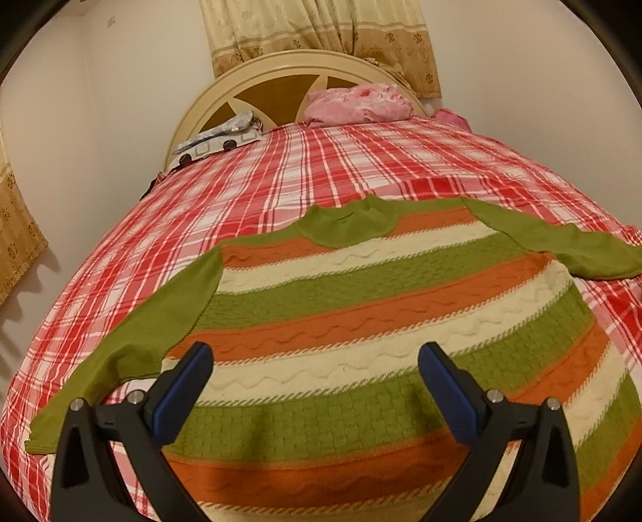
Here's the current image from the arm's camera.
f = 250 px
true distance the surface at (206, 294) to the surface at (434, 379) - 24.6 centimetres.
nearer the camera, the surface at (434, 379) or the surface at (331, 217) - The surface at (434, 379).
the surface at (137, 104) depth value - 111.6 centimetres.
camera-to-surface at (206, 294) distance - 26.1 centimetres.
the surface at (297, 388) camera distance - 16.2 centimetres.
